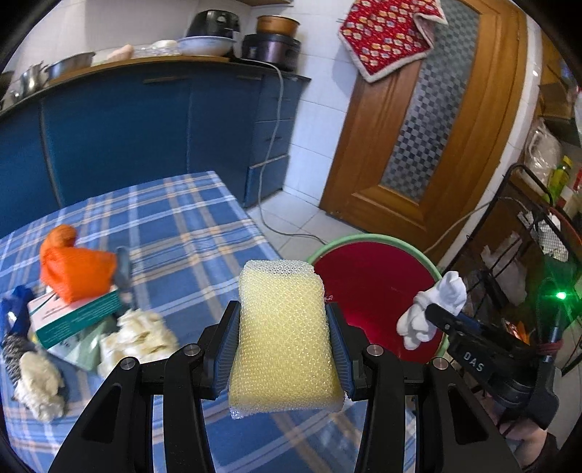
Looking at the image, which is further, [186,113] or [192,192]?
[186,113]

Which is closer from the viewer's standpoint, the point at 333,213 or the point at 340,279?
the point at 340,279

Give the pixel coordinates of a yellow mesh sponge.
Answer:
(282, 338)

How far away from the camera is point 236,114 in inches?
30.90

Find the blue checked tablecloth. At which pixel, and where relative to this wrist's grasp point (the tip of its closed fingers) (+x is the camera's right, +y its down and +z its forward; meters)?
(189, 233), offset (-0.122, -0.054, 0.135)

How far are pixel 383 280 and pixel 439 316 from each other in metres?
0.233

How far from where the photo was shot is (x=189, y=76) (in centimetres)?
49.5

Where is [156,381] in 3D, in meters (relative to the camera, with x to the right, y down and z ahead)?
(-0.046, 0.047, 0.060)

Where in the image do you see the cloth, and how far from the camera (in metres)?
(447,293), 0.176 metres

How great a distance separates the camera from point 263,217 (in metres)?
1.263

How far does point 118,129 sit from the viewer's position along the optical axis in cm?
41.0

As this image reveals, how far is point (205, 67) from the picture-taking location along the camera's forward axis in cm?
51.6

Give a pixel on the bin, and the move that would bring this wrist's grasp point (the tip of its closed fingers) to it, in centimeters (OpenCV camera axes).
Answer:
(367, 287), offset (16.5, 4.4, 29.6)

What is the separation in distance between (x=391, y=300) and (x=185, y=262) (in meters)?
0.376

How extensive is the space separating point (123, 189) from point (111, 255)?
213 mm

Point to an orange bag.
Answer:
(73, 269)

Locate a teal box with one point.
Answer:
(76, 317)

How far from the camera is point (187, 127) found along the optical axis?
24.47 inches

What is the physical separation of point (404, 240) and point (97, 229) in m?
1.386

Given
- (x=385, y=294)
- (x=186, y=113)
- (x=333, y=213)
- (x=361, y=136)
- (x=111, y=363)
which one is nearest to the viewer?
(x=111, y=363)

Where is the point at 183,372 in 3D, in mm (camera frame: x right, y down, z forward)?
(-34, 41, 60)

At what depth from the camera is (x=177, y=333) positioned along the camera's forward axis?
0.171 metres

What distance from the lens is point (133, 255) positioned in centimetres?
22.1
